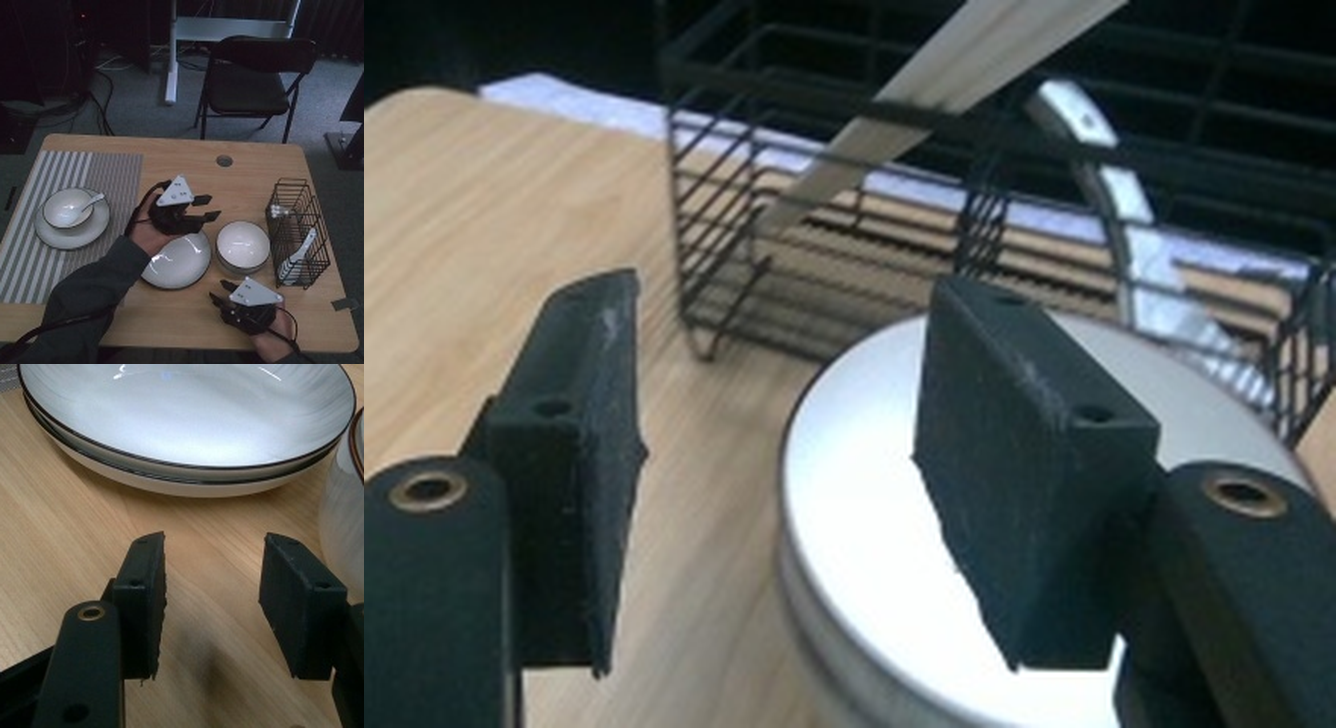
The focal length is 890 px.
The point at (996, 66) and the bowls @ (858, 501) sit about 10.9 centimeters from each other.
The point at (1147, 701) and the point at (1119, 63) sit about 117.7 centimeters from each other.
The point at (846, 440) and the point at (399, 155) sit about 36.8 centimeters from each other.
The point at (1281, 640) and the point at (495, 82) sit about 164.0 centimeters from each other.
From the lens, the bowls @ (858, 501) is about 19.2 centimeters away.
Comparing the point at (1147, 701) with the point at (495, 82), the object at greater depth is the point at (495, 82).
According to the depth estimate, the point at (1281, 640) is 6.0 centimeters from the camera.
